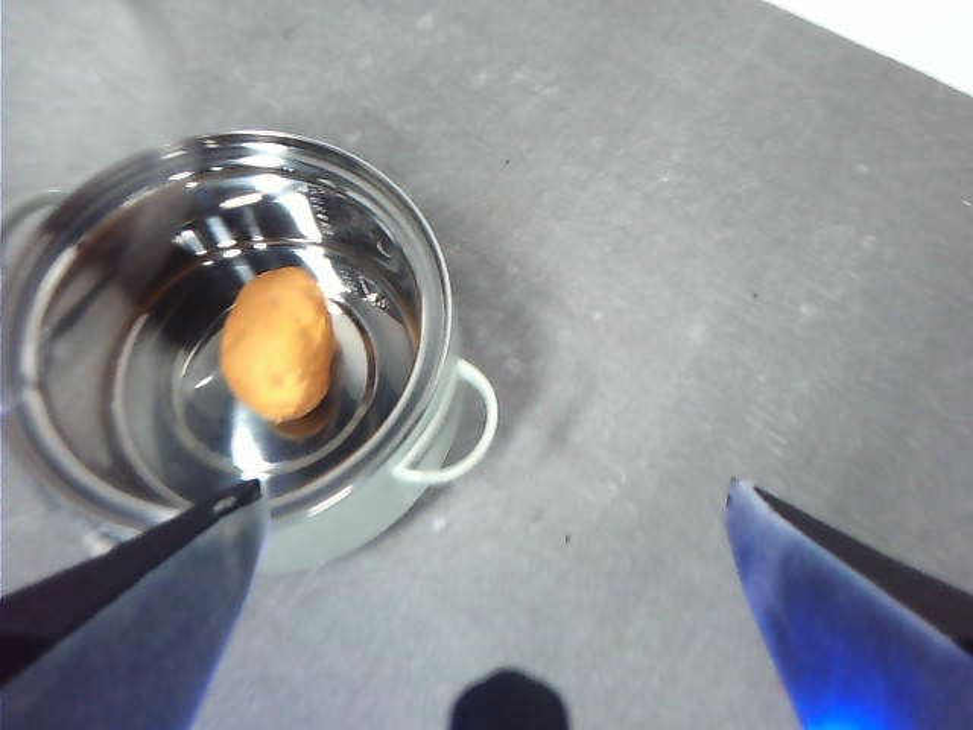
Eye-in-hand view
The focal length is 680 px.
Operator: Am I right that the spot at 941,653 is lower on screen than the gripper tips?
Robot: yes
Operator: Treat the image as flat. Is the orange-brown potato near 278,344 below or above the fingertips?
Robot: above
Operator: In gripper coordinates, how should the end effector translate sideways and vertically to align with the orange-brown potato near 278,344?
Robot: left 0.124 m, down 0.058 m
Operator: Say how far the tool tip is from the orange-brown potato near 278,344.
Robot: 0.286 m
